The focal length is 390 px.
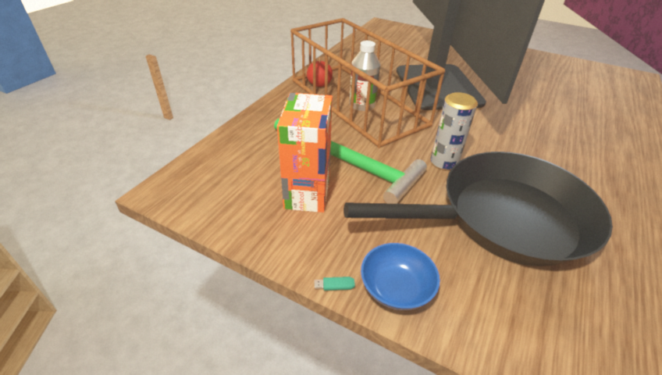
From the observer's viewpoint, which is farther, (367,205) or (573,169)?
(573,169)

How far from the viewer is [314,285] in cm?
51.4

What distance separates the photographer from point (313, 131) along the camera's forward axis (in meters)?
0.524

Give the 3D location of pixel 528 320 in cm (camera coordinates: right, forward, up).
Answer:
(25.0, 49.1, -16.9)

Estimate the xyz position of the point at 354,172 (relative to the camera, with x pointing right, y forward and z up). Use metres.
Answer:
(0.042, 0.704, 0.028)

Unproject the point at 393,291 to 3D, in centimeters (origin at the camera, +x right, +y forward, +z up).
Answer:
(8.3, 51.4, -13.8)

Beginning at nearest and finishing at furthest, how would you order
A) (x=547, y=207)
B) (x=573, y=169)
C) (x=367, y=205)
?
(x=367, y=205) → (x=547, y=207) → (x=573, y=169)

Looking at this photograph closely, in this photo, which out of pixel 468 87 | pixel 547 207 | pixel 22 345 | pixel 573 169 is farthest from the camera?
pixel 22 345

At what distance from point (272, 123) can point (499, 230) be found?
48.6cm

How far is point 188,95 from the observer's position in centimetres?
274.6

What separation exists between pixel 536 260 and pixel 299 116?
378 millimetres

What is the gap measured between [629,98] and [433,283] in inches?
32.11

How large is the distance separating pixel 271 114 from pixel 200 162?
8.08 inches

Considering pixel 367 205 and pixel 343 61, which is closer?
pixel 367 205

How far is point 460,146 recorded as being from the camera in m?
0.678

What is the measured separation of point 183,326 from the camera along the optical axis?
1450mm

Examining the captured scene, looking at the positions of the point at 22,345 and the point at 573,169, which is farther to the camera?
the point at 22,345

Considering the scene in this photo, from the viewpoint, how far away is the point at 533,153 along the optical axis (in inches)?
29.99

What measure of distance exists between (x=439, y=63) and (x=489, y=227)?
17.74 inches

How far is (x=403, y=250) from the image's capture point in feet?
1.776

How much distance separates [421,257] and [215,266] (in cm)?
130.7

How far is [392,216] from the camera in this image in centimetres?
54.9

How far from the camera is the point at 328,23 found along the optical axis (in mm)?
919
